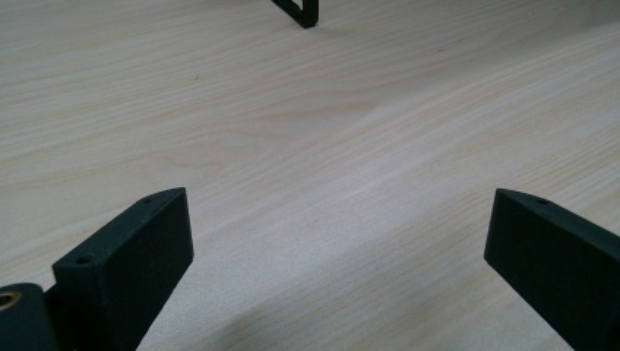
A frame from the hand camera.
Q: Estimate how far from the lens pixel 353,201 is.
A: That's 6.7 in.
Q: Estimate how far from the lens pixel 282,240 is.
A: That's 6.1 in.
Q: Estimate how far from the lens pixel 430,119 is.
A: That's 8.3 in.
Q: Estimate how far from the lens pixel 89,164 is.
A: That's 7.3 in.
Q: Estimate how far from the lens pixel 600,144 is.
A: That's 7.7 in.
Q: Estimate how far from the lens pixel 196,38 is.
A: That's 11.1 in.
